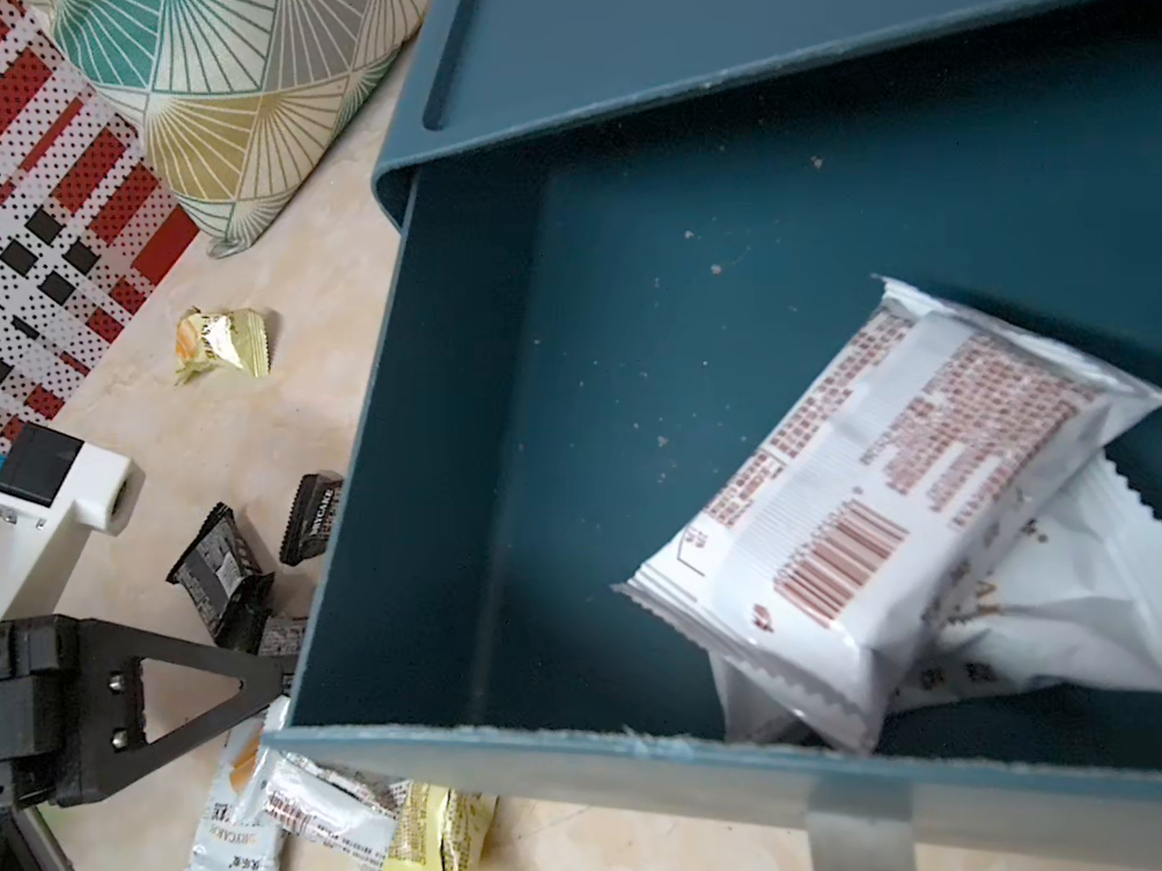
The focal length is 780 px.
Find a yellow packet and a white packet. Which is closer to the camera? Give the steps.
Yellow packet: at (217, 339), depth ≈ 52.6 cm
White packet: at (949, 421), depth ≈ 13.7 cm
Depths: 13.7 < 52.6
Answer: white packet
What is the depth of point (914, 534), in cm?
13.1
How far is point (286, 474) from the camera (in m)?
0.482
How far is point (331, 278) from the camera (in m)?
0.546
